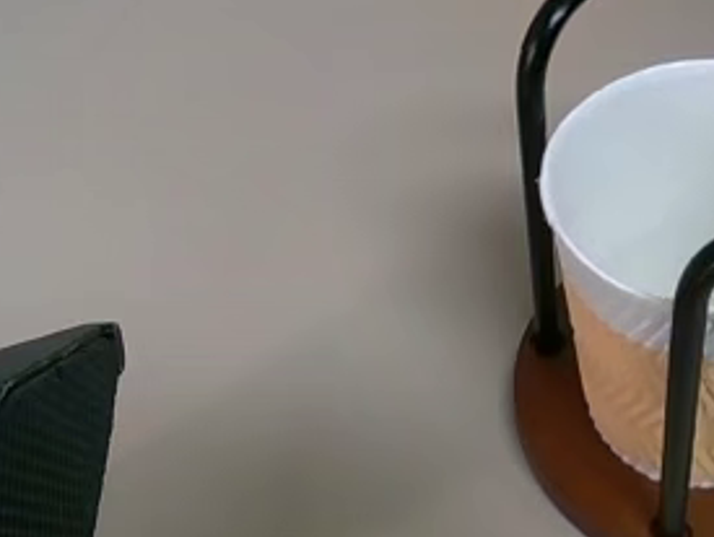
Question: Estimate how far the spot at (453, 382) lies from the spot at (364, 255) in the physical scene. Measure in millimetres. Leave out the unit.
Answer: 54

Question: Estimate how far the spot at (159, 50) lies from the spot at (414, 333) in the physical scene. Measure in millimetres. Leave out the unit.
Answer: 171

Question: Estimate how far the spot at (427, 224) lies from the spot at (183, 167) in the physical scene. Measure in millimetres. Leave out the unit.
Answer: 93

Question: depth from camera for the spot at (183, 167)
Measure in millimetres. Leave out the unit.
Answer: 363

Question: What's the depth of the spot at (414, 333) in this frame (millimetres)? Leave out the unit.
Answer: 309

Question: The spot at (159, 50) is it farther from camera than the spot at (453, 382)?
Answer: yes

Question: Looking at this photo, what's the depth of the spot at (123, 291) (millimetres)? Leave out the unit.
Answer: 336

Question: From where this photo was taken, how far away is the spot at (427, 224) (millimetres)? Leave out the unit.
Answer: 331

